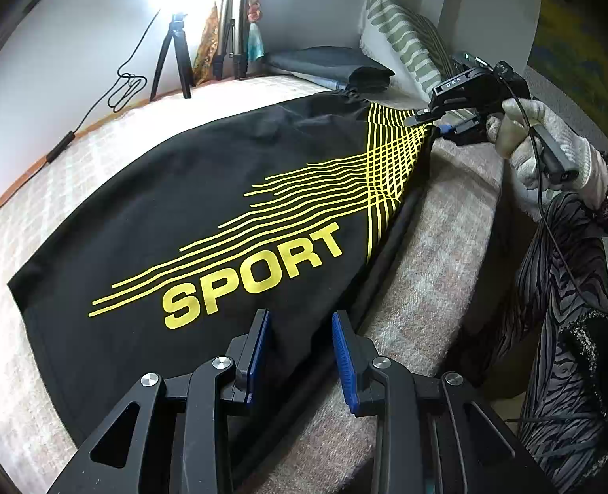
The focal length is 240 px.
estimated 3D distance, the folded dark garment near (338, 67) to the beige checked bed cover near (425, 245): 448 millimetres.
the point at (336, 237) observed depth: 162 millimetres.
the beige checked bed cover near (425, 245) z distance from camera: 179 millimetres.
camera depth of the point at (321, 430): 93 millimetres.
